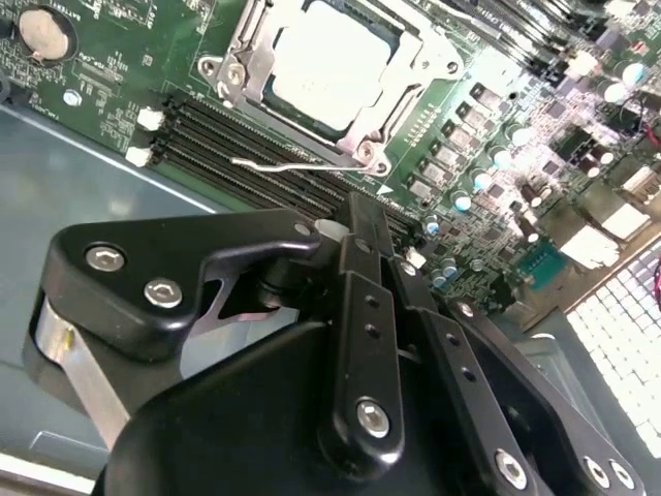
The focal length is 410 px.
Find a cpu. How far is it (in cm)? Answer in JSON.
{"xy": [328, 60], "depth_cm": 17.4}
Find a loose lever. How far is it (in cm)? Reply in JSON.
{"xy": [294, 167], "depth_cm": 20.8}
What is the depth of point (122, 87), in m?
0.191
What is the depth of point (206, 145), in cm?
20.4
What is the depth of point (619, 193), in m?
0.191
